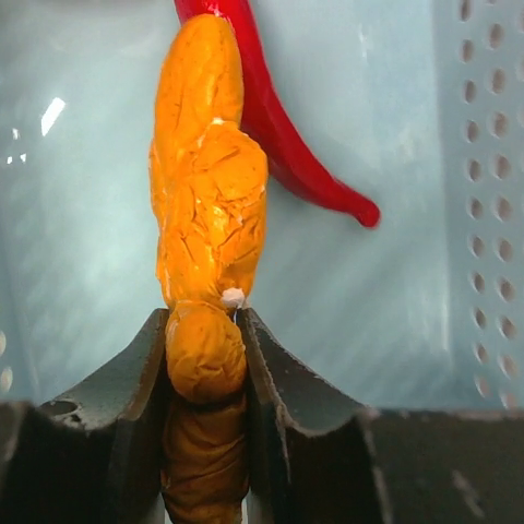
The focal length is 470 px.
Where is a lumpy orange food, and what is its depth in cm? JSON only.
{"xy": [209, 164], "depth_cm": 11.7}
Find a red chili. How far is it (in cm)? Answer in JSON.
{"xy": [299, 169], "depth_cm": 18.3}
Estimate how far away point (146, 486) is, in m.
0.087
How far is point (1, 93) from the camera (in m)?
0.193
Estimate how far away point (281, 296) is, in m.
0.208
